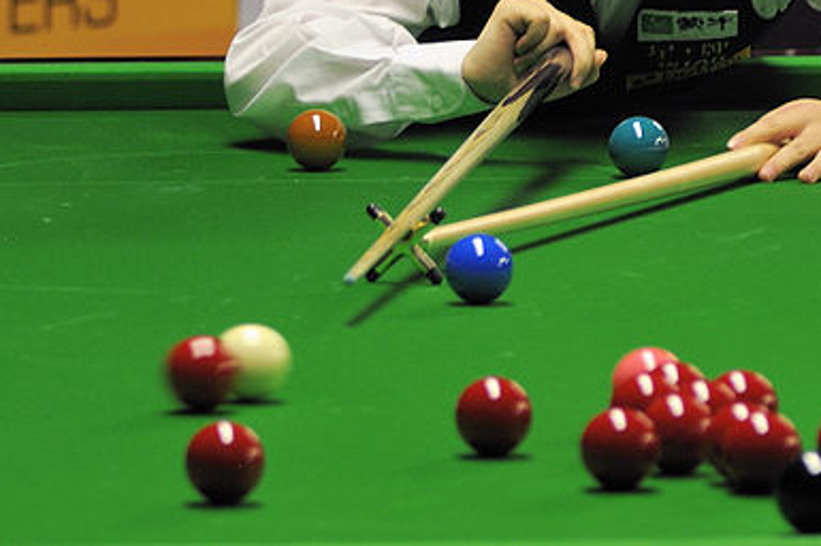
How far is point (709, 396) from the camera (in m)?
4.414
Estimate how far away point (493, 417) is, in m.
4.358
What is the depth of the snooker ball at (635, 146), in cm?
568.7
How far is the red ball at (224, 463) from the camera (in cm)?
422.4
